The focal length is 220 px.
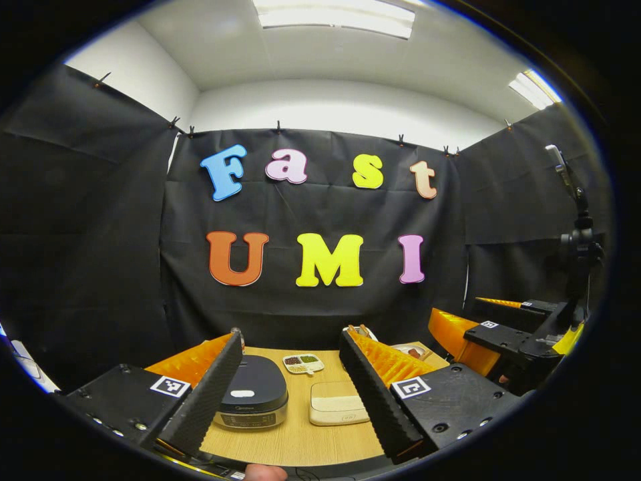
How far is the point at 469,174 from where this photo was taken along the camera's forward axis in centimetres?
108.1

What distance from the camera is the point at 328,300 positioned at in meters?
1.01

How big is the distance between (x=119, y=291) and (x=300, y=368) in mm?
867

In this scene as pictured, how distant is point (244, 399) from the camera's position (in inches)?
11.18

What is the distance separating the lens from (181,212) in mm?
934

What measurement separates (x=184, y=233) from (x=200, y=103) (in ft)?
4.62

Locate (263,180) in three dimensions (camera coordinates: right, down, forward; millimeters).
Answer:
(-293, -361, 1045)

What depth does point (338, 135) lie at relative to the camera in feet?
3.69

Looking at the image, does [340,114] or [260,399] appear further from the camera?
[340,114]

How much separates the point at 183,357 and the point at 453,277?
1.24 m

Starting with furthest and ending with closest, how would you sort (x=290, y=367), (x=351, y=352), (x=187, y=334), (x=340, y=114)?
(x=340, y=114) > (x=187, y=334) > (x=290, y=367) > (x=351, y=352)

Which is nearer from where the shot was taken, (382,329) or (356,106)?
(382,329)

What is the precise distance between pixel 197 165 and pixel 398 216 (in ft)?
3.84

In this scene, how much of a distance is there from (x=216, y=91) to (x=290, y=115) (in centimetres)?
85.3

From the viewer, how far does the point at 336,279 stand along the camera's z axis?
1029 millimetres

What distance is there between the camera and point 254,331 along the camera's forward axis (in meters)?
0.92

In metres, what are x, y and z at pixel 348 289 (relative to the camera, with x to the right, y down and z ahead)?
(0.145, 0.278, 1.036)

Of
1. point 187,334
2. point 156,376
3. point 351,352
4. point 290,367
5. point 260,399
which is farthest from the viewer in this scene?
point 187,334

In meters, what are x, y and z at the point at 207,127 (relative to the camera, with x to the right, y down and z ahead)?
(-0.831, -0.996, 1.243)

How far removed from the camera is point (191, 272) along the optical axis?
2.998 feet

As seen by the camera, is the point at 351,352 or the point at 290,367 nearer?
the point at 351,352

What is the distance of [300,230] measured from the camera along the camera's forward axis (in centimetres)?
104.0

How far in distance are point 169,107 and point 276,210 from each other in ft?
4.42
